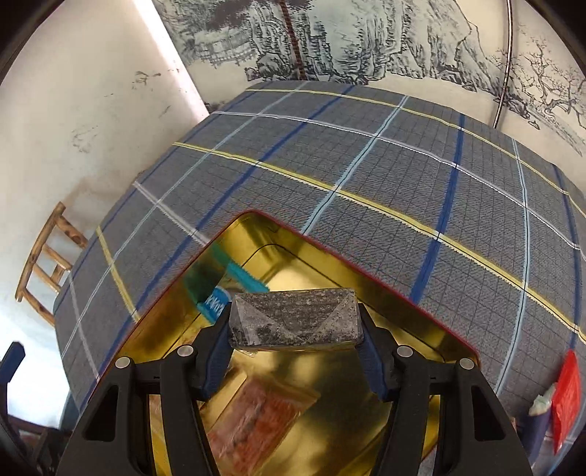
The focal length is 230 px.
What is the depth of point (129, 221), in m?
0.266
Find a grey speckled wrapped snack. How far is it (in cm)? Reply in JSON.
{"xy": [295, 322], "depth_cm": 9.7}
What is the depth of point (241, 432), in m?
0.102
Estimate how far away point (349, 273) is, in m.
0.122
